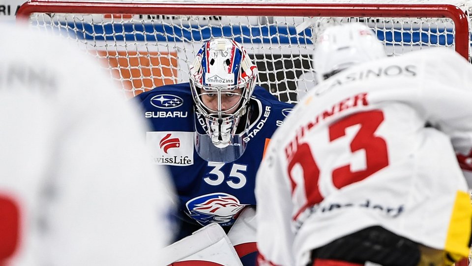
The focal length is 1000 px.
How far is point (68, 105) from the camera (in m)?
1.692
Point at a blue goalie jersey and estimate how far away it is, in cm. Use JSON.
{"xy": [199, 173], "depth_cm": 345.9}
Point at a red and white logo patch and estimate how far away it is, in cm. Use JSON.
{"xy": [171, 147], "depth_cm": 347.1}
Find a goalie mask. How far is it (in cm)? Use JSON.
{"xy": [222, 98], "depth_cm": 338.5}
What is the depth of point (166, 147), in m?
3.465
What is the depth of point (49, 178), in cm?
168.5
